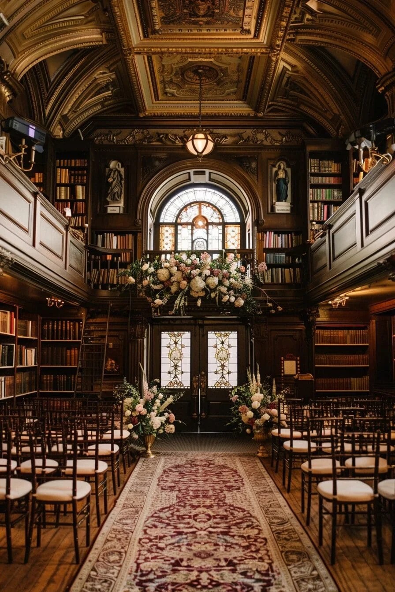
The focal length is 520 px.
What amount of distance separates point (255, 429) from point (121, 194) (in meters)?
5.73

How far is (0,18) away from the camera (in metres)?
6.53

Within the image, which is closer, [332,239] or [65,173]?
[332,239]

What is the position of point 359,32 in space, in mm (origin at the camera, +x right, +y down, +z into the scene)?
(2343, -3817, 7457)

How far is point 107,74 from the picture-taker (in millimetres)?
9898

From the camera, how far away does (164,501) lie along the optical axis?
5625mm

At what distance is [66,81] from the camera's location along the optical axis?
973 cm

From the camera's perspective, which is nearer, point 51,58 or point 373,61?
point 373,61

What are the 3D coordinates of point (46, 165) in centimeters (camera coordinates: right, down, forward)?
(-302, -260, 1027)

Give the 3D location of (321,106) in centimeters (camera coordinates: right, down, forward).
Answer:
(245, -375, 1021)

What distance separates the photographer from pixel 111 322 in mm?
10555

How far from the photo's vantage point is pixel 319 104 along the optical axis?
10.2 metres

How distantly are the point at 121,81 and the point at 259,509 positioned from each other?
27.7 feet

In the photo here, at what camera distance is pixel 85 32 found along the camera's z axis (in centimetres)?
819

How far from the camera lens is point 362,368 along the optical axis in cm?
1042

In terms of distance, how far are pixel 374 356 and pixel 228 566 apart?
23.6 feet

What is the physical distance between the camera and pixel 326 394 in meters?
10.4

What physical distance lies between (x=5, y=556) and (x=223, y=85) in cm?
925

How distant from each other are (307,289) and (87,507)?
6.65 metres

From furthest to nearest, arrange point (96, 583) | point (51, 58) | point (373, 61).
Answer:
point (51, 58)
point (373, 61)
point (96, 583)

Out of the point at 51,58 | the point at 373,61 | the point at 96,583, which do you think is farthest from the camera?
the point at 51,58

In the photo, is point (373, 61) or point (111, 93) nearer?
point (373, 61)

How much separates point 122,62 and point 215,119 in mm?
2510
